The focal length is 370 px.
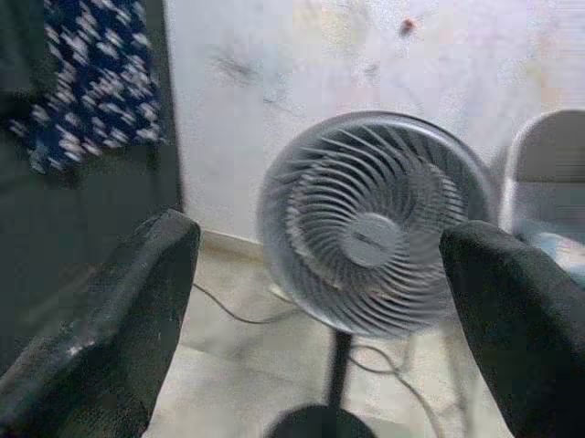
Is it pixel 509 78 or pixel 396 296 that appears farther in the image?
pixel 509 78

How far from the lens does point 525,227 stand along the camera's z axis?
0.848 m

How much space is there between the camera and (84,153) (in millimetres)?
888

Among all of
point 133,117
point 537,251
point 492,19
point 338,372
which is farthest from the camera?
point 133,117

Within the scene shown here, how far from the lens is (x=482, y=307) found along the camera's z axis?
83 mm

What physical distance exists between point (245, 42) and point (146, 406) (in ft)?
3.761

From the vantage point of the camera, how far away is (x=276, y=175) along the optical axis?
1.331 ft

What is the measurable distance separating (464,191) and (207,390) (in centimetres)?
83.5

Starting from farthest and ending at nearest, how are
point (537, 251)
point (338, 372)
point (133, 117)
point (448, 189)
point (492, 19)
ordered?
point (133, 117) > point (492, 19) > point (338, 372) > point (448, 189) > point (537, 251)

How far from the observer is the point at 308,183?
40.2 centimetres

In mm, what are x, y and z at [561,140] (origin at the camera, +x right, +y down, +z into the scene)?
(580, -164, 809)

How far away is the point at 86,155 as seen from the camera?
893mm

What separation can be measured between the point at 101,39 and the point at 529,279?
1036mm

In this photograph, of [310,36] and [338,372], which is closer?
[338,372]

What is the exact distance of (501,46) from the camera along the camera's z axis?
88.1cm

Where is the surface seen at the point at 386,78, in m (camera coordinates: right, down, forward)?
(0.246, -0.371, 0.997)

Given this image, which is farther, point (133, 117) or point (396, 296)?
point (133, 117)

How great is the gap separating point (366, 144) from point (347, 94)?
73.2cm

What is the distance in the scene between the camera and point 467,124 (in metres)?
0.980

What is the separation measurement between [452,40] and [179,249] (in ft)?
3.348

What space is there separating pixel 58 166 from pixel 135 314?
93.1 cm

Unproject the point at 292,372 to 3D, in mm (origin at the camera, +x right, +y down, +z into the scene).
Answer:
(-6, 417, 993)

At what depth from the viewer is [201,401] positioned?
913mm
